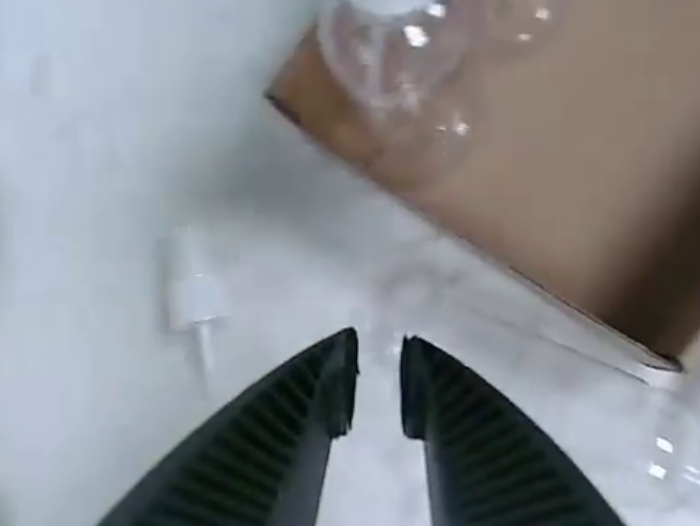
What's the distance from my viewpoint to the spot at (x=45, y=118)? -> 0.315 m
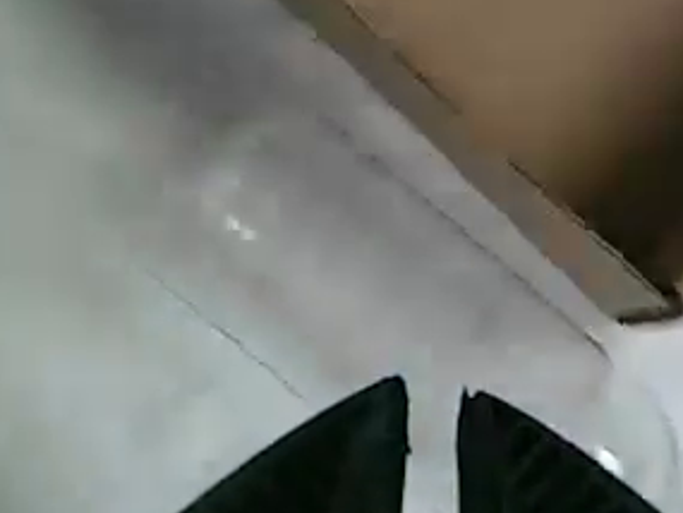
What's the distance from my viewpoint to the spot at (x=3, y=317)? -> 0.239 m
